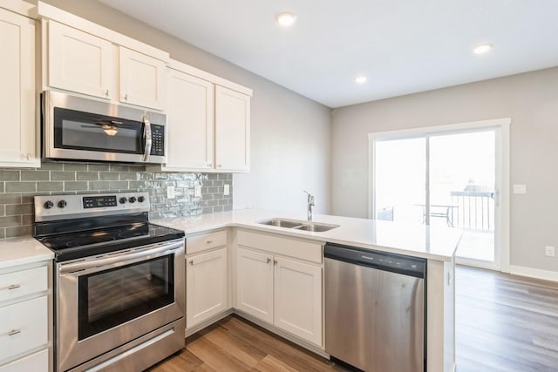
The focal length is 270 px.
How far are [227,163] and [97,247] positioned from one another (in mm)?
1449

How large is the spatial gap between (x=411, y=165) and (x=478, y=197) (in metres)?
1.06

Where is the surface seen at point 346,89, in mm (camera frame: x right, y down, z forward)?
(1064, -1524, 4230)

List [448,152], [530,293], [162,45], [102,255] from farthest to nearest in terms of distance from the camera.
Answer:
[448,152] → [530,293] → [162,45] → [102,255]

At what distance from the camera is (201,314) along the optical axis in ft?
7.29

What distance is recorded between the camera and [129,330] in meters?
1.72

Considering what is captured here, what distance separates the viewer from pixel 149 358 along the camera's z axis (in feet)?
6.01

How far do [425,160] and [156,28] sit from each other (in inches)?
166

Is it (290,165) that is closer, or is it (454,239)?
(454,239)

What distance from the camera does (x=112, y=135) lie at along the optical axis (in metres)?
1.89

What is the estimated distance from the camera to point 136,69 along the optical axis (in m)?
2.00

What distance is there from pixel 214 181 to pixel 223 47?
1454 millimetres

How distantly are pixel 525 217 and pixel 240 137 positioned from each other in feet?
12.9

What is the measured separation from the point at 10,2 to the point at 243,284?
8.00ft

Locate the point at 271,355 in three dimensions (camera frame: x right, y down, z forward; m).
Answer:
(-0.06, 1.27, 2.02)

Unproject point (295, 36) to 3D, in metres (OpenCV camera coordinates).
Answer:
(0.16, -1.47, 2.64)

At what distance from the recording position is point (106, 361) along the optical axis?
1.63m

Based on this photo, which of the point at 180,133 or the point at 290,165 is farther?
the point at 290,165

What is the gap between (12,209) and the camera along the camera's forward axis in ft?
5.65

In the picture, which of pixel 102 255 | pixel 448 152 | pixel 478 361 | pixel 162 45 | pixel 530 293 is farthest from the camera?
pixel 448 152

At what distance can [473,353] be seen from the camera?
205cm

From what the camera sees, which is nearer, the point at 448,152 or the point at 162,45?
the point at 162,45

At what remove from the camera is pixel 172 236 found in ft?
6.36
